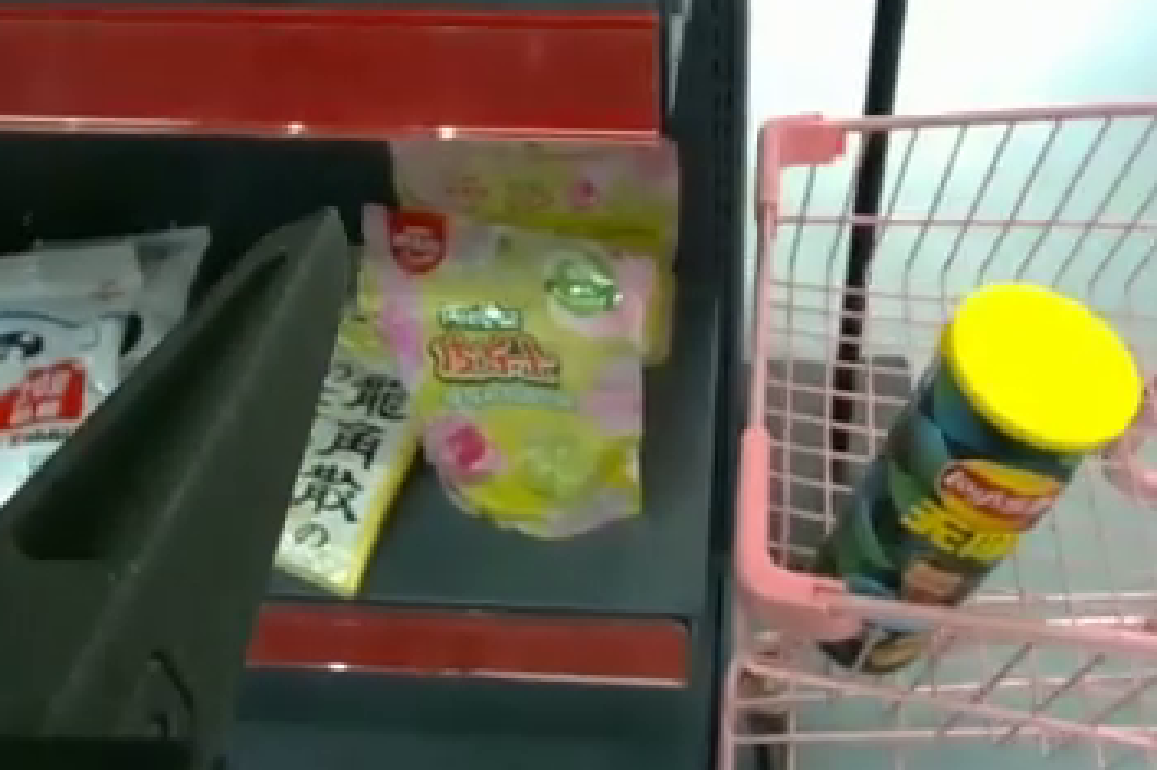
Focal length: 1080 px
[request] Report x, y, z in inches for the yellow lid, relative to the camera, with axes x right, y down, z forward.
[reply] [5.1, 1.0, 14.8]
